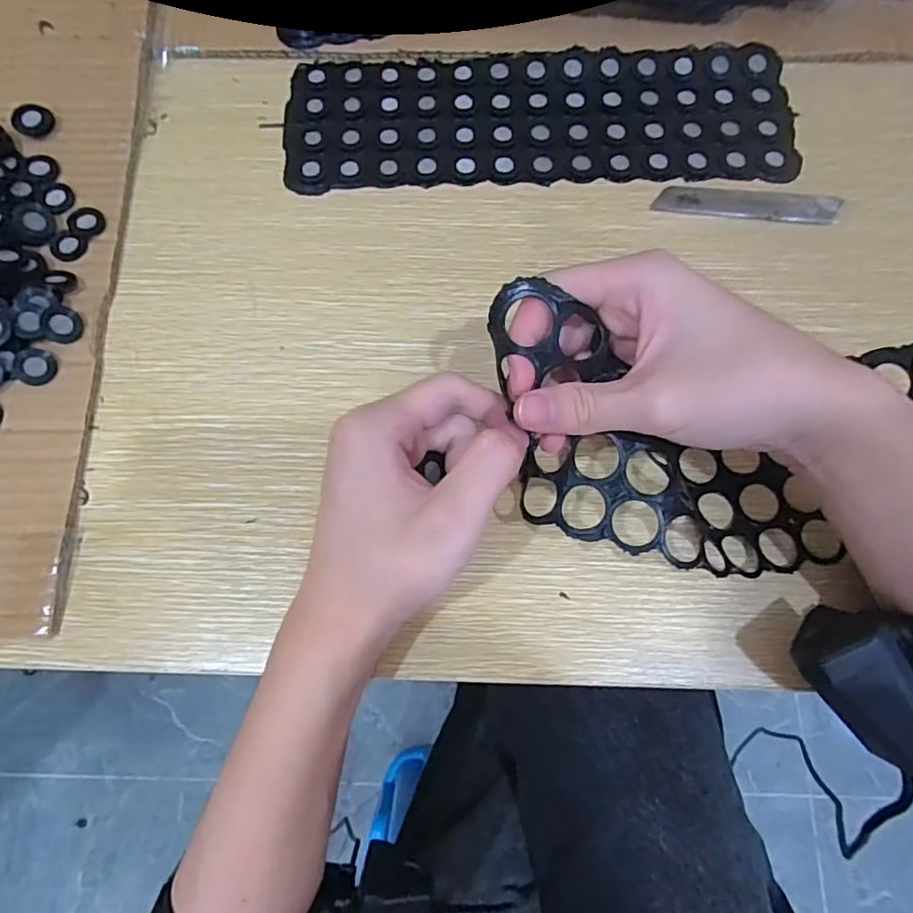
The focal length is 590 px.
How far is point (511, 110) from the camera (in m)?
0.349
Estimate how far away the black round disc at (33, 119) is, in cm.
34.0
